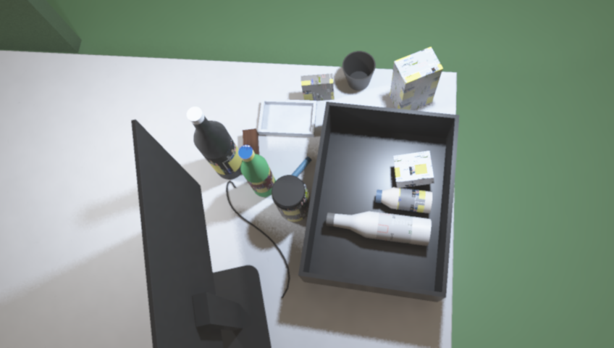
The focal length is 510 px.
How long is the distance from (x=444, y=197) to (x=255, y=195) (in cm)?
44.6

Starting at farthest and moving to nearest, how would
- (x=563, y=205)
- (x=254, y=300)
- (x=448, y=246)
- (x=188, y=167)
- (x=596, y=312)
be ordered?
(x=563, y=205)
(x=596, y=312)
(x=188, y=167)
(x=254, y=300)
(x=448, y=246)

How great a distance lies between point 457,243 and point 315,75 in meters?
0.88

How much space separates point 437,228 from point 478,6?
1256 millimetres

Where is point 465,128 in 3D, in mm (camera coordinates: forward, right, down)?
(1895, 590, -169)

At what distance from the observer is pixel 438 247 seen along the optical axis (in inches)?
45.06

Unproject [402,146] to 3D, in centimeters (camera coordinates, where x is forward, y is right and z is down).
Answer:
(124.2, 23.5, -6.6)

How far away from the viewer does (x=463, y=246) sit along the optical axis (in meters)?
1.76

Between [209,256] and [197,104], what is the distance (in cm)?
44.2

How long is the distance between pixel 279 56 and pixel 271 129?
0.86 meters

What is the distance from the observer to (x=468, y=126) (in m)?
1.90

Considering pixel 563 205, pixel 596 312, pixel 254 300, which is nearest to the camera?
pixel 254 300

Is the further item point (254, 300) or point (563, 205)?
point (563, 205)

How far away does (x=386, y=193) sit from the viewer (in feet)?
3.83

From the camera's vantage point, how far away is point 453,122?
114.5 cm

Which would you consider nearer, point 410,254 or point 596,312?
point 410,254

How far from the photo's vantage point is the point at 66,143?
1.33 meters

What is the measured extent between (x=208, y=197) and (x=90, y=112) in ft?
1.36

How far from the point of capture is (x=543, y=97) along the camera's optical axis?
6.251 ft

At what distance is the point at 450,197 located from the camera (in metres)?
1.07

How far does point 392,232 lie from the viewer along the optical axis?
112.2 centimetres

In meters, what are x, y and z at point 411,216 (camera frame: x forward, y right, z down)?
(1.186, 0.244, 0.099)

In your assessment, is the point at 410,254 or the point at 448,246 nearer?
the point at 448,246
